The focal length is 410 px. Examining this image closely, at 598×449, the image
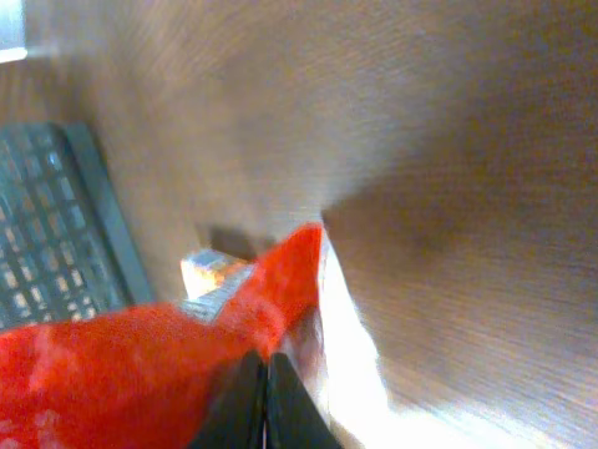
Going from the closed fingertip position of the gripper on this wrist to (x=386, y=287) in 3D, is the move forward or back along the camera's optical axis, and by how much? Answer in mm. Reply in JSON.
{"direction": "forward", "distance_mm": 44}

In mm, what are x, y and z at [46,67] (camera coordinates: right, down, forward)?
(-361, -224, 544)

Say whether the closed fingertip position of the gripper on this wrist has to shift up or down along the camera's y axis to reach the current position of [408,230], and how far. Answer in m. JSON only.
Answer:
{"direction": "up", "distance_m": 0.033}

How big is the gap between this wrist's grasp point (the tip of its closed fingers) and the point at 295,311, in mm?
41

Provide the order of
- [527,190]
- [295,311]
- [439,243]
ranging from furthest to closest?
[295,311] > [439,243] > [527,190]

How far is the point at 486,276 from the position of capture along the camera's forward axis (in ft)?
0.347

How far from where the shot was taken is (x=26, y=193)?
432mm

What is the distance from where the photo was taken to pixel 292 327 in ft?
0.427

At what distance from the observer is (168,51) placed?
0.204 meters

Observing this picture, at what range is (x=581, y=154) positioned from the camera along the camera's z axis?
79mm

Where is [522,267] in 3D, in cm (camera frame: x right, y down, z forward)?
(5.1, 1.0, 9.7)

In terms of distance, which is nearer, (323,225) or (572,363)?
(572,363)

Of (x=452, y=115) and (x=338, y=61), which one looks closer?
(x=452, y=115)

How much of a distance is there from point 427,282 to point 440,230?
19mm

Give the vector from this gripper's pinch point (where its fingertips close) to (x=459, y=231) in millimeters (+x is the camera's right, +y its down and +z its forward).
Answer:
(49, -33, 13)

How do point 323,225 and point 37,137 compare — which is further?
point 37,137

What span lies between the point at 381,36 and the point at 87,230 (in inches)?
18.35

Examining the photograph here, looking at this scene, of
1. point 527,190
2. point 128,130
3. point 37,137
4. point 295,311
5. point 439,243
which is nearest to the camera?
point 527,190

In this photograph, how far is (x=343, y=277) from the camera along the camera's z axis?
15.7 centimetres

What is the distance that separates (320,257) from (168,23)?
136mm

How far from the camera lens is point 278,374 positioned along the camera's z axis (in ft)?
0.257

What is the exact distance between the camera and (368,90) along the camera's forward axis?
11.2 centimetres

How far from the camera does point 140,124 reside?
0.960 ft

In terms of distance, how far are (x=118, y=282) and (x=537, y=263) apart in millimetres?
492

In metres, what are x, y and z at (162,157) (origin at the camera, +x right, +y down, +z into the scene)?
(-0.097, -0.047, 0.278)

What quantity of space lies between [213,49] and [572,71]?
13.4 cm

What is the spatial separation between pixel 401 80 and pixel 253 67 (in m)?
0.068
